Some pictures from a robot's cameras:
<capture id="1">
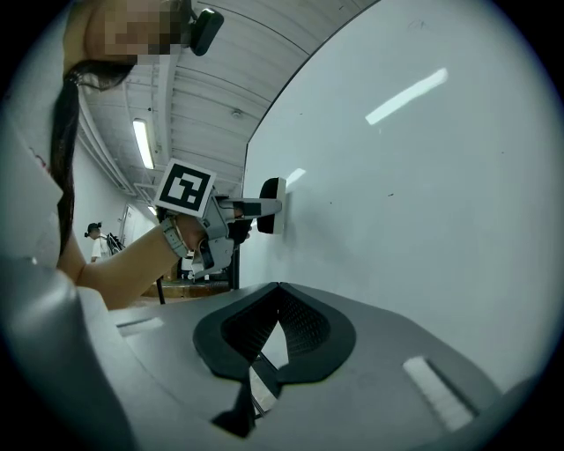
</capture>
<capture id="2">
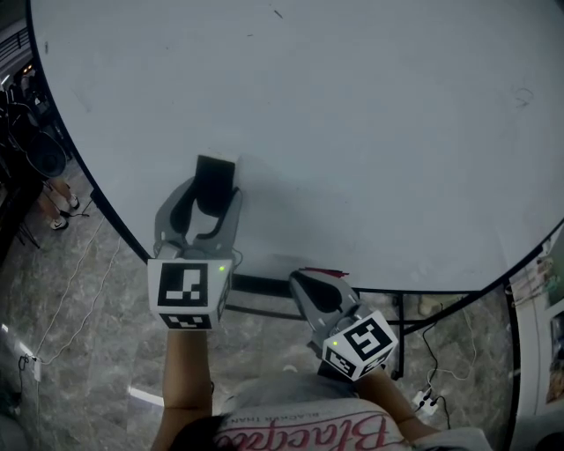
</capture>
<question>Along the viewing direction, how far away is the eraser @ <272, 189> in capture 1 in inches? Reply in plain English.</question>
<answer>The eraser @ <272, 189> in capture 1 sits about 9.5 in away.</answer>
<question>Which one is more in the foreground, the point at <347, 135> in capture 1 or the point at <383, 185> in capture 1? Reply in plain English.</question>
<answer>The point at <383, 185> in capture 1, by the look of it.</answer>
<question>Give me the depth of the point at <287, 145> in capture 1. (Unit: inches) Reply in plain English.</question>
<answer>Somewhere near 11.0 in.</answer>
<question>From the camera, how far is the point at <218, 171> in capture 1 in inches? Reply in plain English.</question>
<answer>About 94.4 in from the camera.</answer>
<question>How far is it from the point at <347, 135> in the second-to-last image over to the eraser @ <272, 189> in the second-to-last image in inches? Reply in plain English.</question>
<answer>6.0 in</answer>
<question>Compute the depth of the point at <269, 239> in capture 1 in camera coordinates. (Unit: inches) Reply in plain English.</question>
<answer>Looks like 11.9 in.</answer>
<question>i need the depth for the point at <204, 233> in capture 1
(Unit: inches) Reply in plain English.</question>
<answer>Estimated at 6.9 in.</answer>
